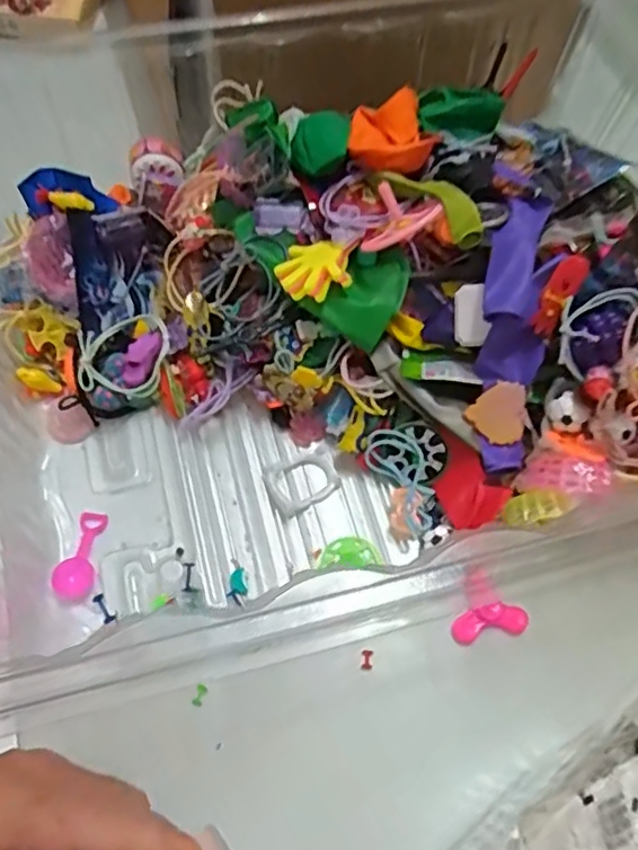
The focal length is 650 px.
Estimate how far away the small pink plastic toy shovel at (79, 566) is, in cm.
35.9
